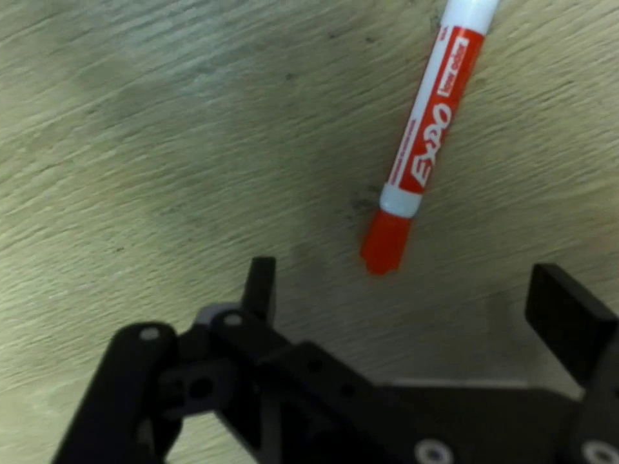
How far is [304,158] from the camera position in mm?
204

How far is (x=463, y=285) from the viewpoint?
22.3 cm

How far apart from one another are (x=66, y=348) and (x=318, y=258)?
12.7 centimetres

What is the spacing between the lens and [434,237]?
21.5 centimetres

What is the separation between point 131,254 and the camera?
0.693 ft

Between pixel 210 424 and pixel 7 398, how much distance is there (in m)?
0.099

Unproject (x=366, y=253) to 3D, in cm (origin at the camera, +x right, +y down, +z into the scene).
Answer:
(2.5, 1.0, 21.2)

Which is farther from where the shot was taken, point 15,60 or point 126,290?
point 126,290

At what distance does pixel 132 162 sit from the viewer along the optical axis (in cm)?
20.0

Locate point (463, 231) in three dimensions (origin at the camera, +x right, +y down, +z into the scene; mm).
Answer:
(70, 0, 215)

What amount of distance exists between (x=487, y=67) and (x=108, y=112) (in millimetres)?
157

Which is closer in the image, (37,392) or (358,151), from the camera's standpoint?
(358,151)

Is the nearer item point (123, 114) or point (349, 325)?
point (123, 114)

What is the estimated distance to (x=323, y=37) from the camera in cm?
19.0

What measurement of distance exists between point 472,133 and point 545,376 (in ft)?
0.429

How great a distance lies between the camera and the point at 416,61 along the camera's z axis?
0.193 metres

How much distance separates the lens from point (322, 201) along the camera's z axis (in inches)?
8.25

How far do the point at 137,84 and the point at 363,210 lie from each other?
0.108 metres

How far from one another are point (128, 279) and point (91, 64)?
0.093 metres

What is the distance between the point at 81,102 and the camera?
0.193 meters

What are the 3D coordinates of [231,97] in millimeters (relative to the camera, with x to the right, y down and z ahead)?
(-32, -55, 194)
